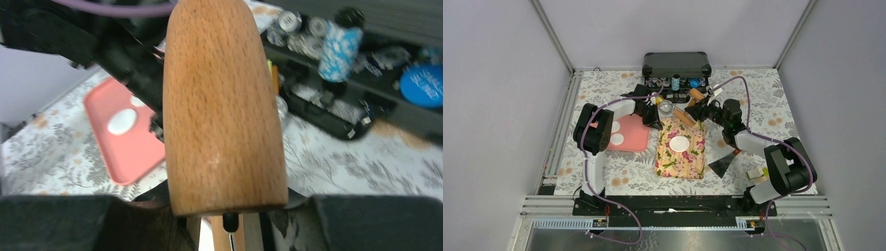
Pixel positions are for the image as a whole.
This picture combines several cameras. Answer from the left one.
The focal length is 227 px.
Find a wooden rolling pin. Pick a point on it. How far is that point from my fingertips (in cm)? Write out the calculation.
Where the fingertips would meet: pixel (222, 156), depth ≈ 14.9 cm
Wooden rolling pin: pixel (224, 104), depth ≈ 6.0 cm
Forward = object depth - fingertip depth = 6.0 - 14.9 = -8.9 cm
Right of the fingertips ≈ 0.1 cm
Down from the fingertips ≈ -2.5 cm
Straight-line distance = sqrt(forward^2 + right^2 + down^2) = sqrt((-8.9)^2 + 0.1^2 + (-2.5)^2) = 9.2 cm
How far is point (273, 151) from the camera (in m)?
0.061
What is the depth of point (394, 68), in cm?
28.7
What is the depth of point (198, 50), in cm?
6.6
